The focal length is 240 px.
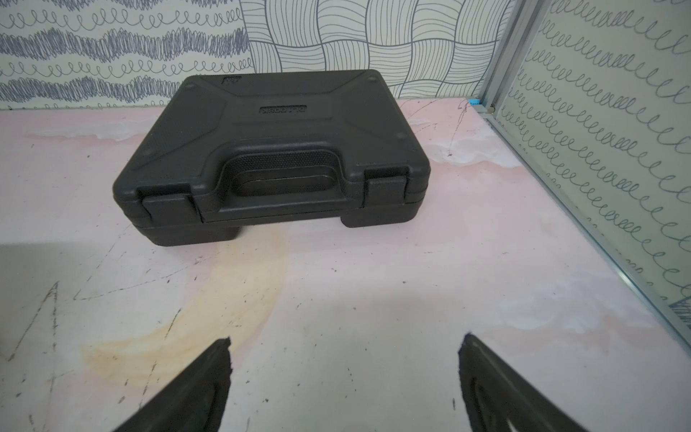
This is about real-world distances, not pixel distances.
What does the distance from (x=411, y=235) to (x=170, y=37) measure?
421 millimetres

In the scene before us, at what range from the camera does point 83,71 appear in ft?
1.200

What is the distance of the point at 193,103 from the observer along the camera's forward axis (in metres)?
0.242

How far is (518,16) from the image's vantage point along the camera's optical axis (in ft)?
1.154

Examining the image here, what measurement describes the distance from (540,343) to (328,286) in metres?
0.155

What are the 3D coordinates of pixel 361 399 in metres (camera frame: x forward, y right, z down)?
(0.147, 0.012, 0.106)

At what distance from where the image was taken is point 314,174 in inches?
8.64

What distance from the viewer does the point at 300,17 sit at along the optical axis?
354 millimetres

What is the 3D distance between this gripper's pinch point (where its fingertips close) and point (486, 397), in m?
0.050

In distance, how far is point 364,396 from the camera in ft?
0.486

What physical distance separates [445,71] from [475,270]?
14.09 inches

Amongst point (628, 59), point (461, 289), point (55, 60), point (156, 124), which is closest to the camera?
point (461, 289)

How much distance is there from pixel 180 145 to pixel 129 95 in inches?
12.52

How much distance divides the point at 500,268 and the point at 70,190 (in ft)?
1.394

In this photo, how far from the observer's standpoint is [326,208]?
0.668 ft

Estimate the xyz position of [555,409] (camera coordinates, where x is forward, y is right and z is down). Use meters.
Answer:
(0.061, 0.054, 0.046)

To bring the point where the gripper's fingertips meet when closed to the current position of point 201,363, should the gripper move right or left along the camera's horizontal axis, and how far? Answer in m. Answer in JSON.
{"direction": "left", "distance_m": 0.047}

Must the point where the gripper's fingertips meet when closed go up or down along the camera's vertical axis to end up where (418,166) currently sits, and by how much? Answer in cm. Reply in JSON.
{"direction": "up", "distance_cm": 8.5}

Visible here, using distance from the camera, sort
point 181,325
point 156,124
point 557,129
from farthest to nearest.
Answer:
point 557,129 > point 156,124 > point 181,325

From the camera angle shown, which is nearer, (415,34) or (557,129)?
(557,129)

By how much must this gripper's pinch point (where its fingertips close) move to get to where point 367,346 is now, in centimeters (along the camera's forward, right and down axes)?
(7.1, 1.7, 3.5)

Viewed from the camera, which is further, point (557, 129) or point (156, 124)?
point (557, 129)

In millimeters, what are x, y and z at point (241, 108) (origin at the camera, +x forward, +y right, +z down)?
(234, -97, -94)

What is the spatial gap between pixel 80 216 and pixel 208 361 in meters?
0.253

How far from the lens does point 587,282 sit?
7.88 inches

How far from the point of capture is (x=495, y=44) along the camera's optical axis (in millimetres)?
392

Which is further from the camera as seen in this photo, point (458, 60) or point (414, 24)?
point (458, 60)
